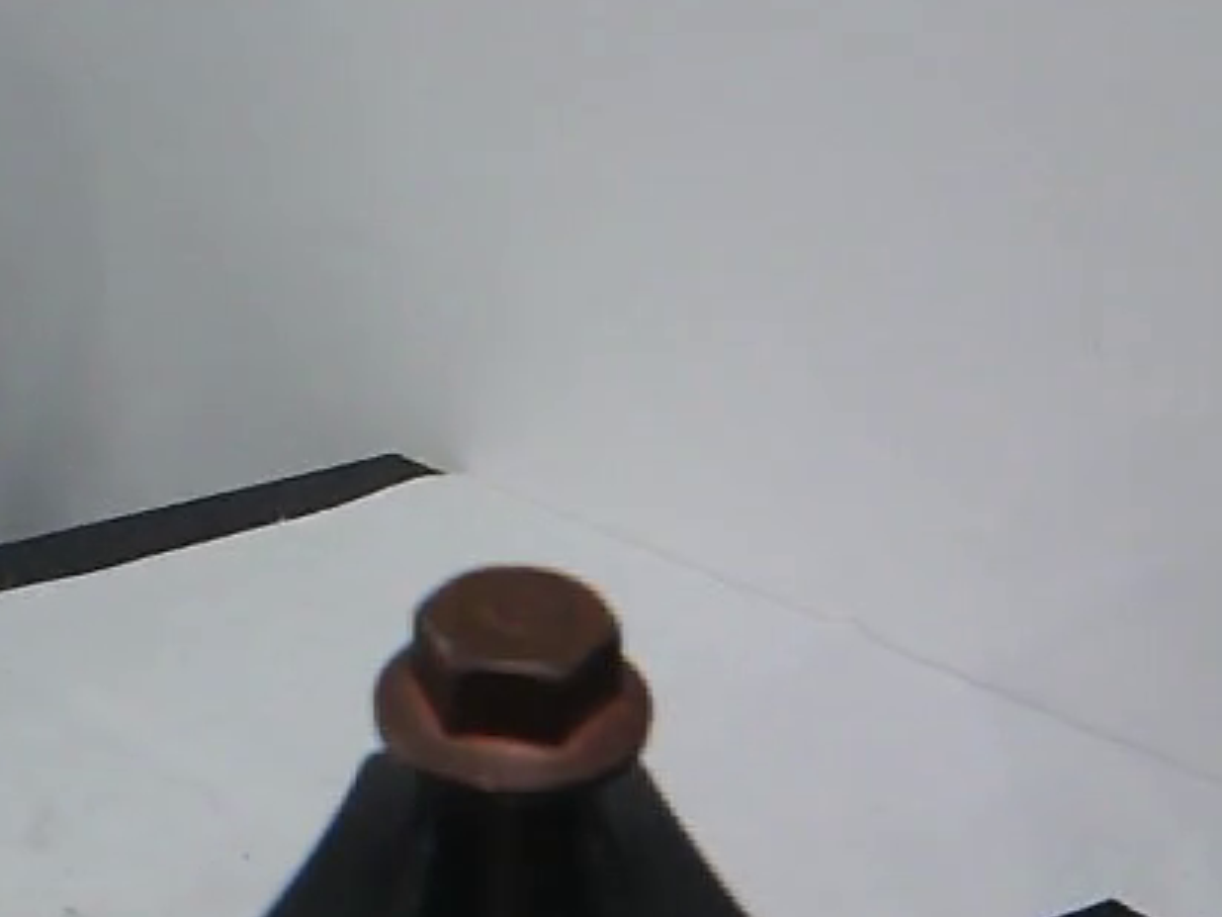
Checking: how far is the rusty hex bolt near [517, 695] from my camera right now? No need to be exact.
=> The z-distance from the camera to the rusty hex bolt near [517, 695] is 95 mm.
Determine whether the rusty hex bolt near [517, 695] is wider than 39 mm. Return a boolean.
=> False
